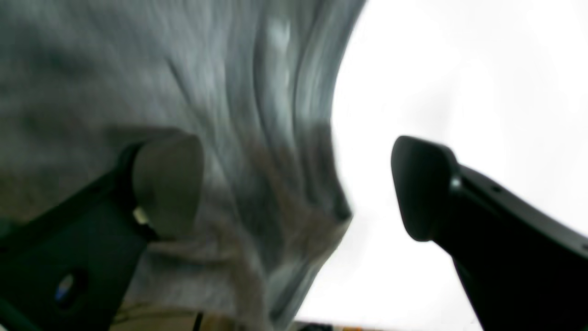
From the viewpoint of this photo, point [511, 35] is 16.0 cm away.
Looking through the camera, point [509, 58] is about 16.3 cm away.
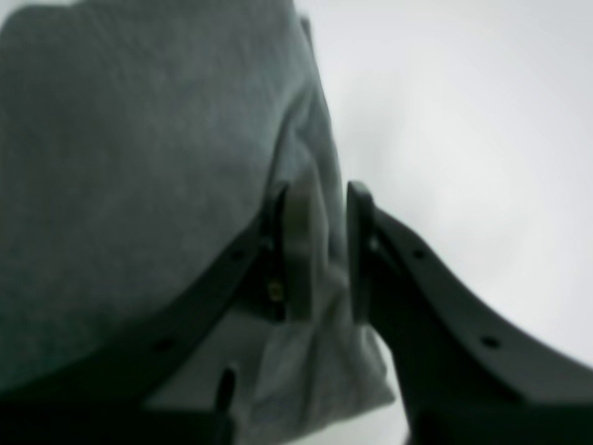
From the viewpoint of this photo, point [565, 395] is 4.3 cm away.
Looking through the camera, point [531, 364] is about 4.9 cm away.
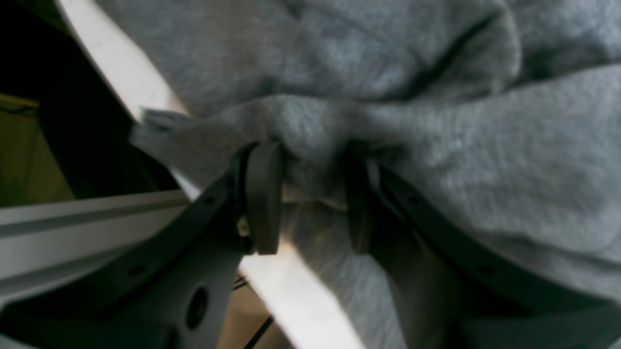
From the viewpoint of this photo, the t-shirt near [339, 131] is 10.9 cm away.
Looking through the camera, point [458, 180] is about 10.5 cm away.
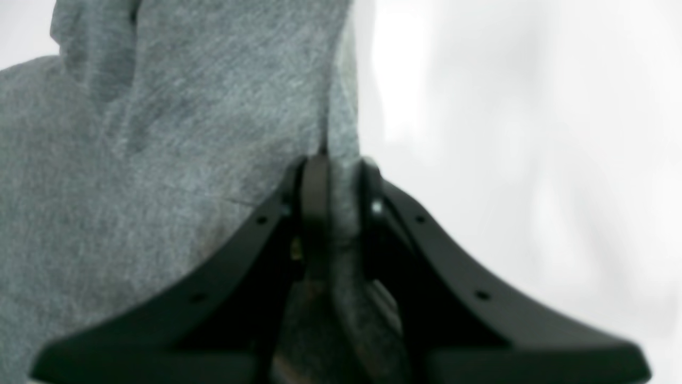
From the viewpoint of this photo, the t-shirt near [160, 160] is 13.3 cm away.
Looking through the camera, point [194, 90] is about 13.2 cm away.
